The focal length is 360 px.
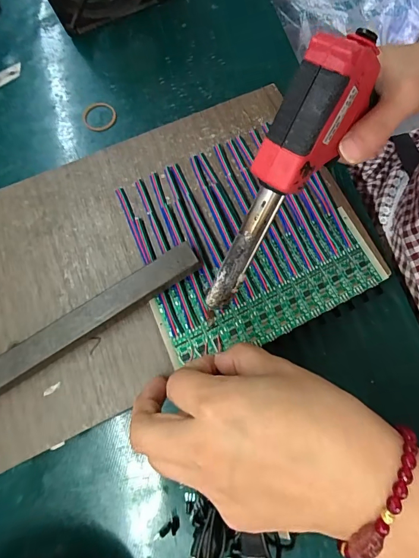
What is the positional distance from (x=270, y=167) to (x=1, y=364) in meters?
0.218

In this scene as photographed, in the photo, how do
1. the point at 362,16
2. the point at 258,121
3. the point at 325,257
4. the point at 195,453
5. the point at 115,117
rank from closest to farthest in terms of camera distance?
the point at 195,453 < the point at 325,257 < the point at 258,121 < the point at 115,117 < the point at 362,16

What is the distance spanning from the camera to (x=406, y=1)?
690 millimetres

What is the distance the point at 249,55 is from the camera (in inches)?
13.82

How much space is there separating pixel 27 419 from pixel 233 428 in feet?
0.526

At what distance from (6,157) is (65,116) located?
67mm

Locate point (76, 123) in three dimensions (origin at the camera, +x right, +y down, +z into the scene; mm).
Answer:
(-131, -157, 350)

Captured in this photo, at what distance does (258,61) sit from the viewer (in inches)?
13.78

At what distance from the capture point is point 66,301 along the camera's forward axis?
0.285 meters

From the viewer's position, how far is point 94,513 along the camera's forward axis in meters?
0.291

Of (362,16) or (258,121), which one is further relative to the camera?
(362,16)

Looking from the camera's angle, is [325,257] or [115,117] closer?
[325,257]

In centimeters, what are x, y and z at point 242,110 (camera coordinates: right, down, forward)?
(3.0, -15.3, 29.9)

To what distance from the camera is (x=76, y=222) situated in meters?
0.296

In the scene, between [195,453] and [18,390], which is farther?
[18,390]

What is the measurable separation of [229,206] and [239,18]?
252 mm

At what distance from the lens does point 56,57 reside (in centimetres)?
37.0

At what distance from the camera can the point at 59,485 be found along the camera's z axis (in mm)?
294

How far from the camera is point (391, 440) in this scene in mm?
170

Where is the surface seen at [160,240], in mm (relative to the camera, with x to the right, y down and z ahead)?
(-37, -33, 284)

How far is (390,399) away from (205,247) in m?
0.178

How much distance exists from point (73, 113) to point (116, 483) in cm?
32.2

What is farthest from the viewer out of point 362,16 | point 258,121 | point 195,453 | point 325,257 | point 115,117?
point 362,16
